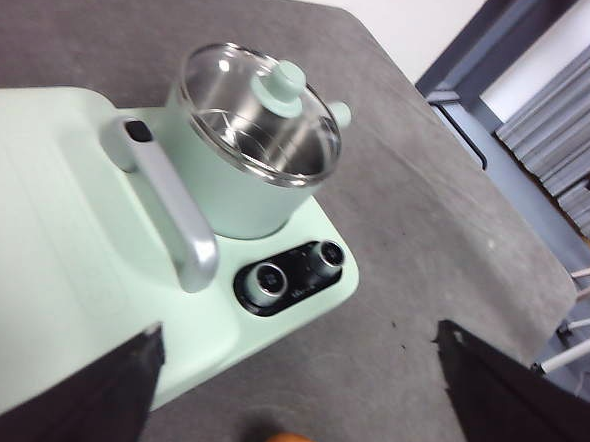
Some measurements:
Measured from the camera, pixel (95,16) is 0.577 m away.
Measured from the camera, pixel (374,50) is 0.993 m away.
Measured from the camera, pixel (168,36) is 0.634 m away.
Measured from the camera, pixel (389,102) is 0.886 m away.
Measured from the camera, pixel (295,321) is 0.396 m away.
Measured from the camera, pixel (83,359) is 0.262 m away.
